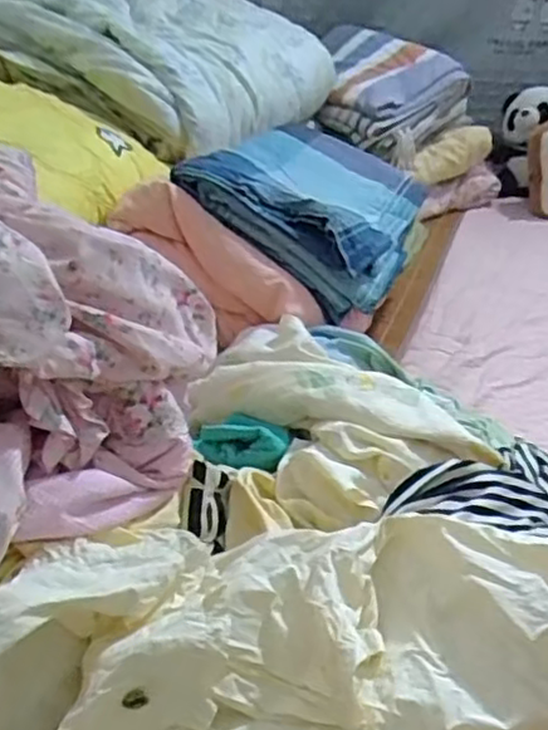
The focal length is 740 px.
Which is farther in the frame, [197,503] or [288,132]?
[288,132]

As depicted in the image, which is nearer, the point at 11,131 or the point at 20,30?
the point at 11,131

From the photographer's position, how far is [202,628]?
0.519 m

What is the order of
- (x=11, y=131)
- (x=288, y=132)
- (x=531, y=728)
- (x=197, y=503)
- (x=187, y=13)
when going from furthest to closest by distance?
(x=187, y=13) > (x=288, y=132) > (x=11, y=131) > (x=197, y=503) > (x=531, y=728)

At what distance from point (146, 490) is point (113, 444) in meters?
0.047

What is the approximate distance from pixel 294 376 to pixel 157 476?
21.8 cm

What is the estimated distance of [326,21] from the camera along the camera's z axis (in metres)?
1.834

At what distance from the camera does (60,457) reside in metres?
0.567

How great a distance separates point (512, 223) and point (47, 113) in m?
0.963

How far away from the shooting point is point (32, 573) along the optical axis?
0.510 metres

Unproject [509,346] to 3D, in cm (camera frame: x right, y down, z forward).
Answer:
(35.8, -2.8, 112.1)

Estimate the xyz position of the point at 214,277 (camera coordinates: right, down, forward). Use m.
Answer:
(-0.071, -0.105, 0.925)

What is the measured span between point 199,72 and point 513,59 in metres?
0.942

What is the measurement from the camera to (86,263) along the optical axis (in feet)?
1.926

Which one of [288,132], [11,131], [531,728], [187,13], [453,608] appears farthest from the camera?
[187,13]

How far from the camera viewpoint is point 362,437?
73.2cm

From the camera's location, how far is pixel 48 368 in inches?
21.46

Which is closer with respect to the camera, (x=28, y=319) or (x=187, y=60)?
(x=28, y=319)

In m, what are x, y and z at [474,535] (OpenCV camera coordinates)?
(0.152, 0.129, 0.547)

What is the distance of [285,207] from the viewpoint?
92.7 cm

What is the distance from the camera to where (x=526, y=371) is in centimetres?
105.0

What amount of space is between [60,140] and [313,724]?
75.1 cm

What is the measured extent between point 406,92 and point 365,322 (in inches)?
27.69
